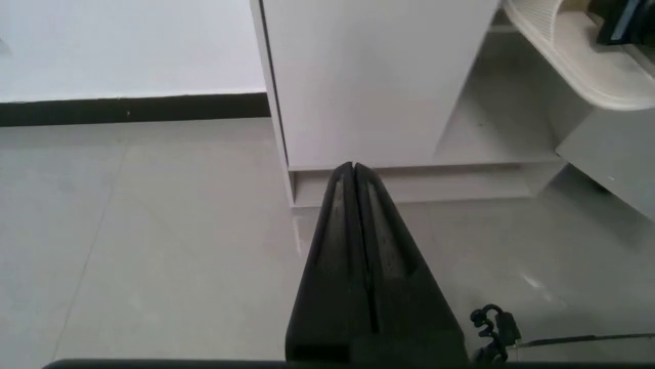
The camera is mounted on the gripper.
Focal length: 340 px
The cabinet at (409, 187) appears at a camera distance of 71.6 centimeters.
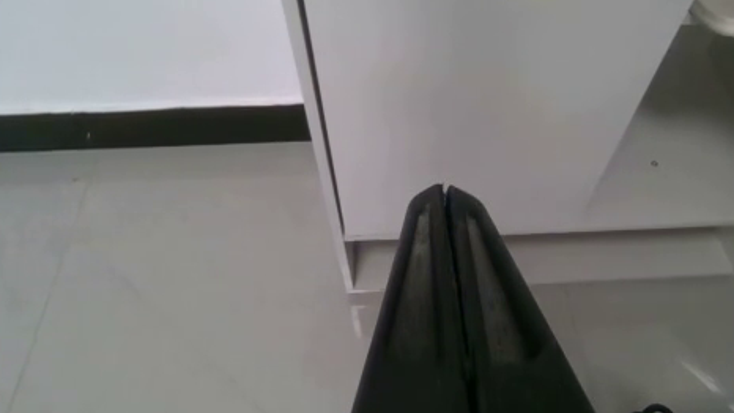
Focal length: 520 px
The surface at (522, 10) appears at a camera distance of 32.6 centimeters.
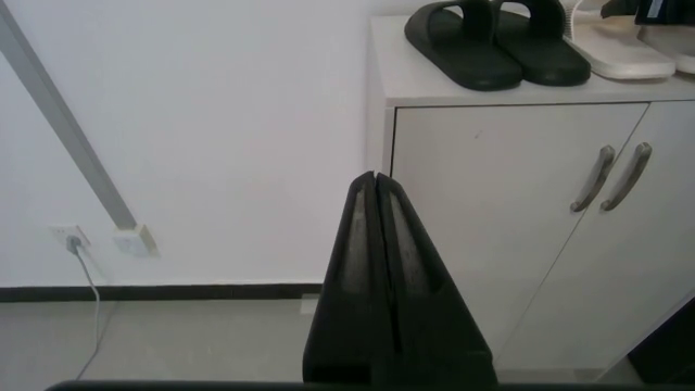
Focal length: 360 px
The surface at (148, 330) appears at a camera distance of 98.7 centimeters.
